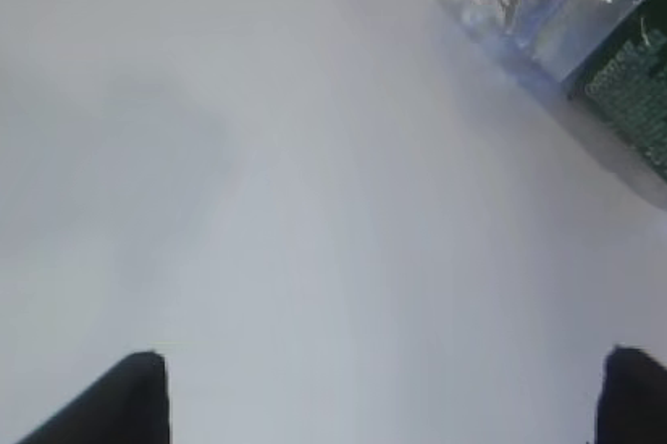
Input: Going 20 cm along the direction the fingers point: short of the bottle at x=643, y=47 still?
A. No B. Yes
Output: A. No
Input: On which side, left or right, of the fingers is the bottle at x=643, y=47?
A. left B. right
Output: B. right
